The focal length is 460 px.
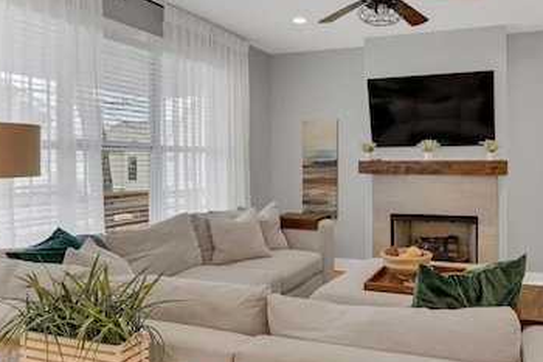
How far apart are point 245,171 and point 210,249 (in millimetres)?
1496

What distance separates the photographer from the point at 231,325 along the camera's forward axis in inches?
63.0

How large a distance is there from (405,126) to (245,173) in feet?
6.09

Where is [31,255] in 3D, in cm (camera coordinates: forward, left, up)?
(261, 119, -37)

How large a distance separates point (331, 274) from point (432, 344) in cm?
318

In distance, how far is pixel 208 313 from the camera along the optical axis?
64.7 inches

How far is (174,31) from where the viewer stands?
4.38m

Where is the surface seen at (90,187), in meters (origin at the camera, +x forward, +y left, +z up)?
(3.64, 1.28, -0.04)

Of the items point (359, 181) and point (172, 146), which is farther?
point (359, 181)

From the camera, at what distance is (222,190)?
16.5 ft

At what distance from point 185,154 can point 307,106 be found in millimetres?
1905

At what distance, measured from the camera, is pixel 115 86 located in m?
3.99

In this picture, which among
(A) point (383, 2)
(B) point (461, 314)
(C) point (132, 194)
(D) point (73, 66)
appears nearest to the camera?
(B) point (461, 314)

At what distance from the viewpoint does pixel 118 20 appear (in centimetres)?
397

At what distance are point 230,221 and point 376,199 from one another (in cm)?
184

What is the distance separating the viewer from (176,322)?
66.7 inches

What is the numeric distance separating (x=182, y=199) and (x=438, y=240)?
2.69m

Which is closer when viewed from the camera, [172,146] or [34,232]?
[34,232]

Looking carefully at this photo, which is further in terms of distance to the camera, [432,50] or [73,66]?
[432,50]

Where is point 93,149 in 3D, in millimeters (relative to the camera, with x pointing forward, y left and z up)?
(3632, 1258, 232)

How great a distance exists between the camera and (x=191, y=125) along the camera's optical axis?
15.2 ft

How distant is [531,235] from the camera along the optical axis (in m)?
4.60

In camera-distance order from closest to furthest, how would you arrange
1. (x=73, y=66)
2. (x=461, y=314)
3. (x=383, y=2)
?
(x=461, y=314)
(x=383, y=2)
(x=73, y=66)
